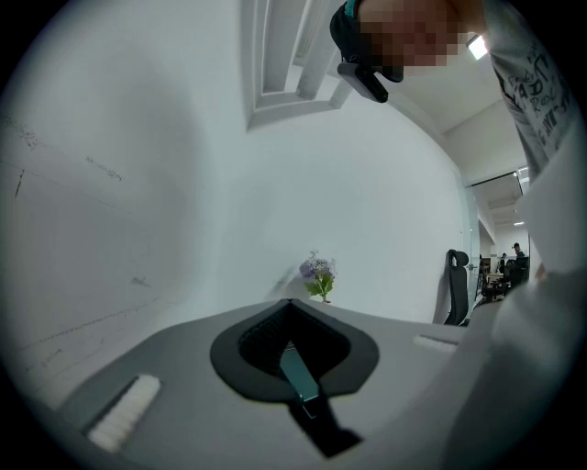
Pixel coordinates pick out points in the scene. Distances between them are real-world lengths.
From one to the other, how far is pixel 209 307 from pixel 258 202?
48.1cm

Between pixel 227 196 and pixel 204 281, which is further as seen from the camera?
pixel 227 196

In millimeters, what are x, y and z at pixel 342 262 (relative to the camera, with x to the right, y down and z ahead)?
(233, 136, 618)

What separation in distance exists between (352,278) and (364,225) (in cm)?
27.4

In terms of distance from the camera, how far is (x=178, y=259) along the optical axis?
257 millimetres

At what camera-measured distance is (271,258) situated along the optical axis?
564 mm

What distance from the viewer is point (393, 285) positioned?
670mm

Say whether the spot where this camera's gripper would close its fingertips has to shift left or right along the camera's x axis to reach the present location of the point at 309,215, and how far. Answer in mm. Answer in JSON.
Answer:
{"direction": "right", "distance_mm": 67}

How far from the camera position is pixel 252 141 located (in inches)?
23.26

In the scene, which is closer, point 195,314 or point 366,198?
point 195,314

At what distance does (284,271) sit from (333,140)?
0.741 meters

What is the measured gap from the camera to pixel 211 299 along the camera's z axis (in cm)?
49.1

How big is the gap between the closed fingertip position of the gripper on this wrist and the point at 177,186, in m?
0.306

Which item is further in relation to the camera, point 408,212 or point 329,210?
point 408,212

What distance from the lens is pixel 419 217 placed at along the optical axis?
0.770 m

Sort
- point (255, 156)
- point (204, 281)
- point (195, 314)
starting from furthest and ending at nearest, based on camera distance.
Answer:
point (255, 156) > point (204, 281) > point (195, 314)

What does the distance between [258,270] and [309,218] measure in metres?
0.315

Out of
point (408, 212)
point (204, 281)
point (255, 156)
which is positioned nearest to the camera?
point (204, 281)

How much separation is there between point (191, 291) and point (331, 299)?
556mm

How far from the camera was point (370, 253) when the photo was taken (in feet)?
2.140

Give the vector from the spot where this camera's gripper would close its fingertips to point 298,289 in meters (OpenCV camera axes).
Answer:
(0.017, 0.190, 0.468)

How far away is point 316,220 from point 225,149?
46.5cm

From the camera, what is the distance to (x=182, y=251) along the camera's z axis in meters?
0.271

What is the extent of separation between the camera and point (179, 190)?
0.234m

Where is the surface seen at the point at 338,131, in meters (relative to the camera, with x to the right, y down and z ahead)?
(0.277, -0.613, 0.698)

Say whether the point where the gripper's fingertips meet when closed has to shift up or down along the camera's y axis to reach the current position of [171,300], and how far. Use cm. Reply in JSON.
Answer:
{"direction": "down", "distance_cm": 9.8}

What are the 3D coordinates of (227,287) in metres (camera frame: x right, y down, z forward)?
(-0.269, 0.222, 0.517)
